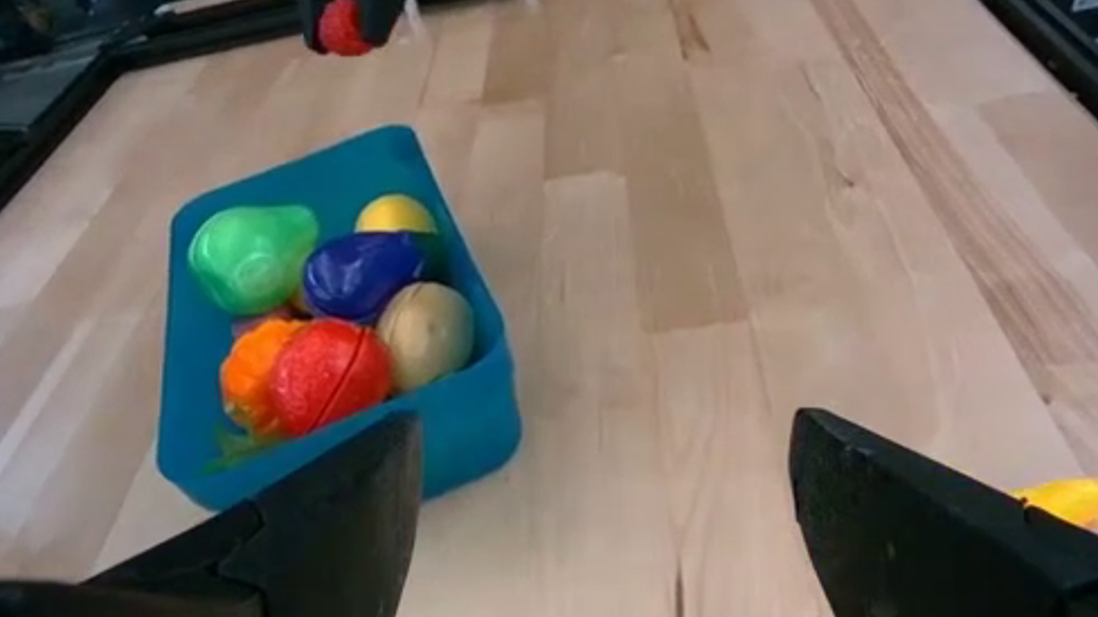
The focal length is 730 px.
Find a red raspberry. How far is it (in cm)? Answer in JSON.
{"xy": [343, 39], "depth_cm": 28.4}
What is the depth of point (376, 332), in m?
0.30
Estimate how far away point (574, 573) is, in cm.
24.8
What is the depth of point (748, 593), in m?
0.23
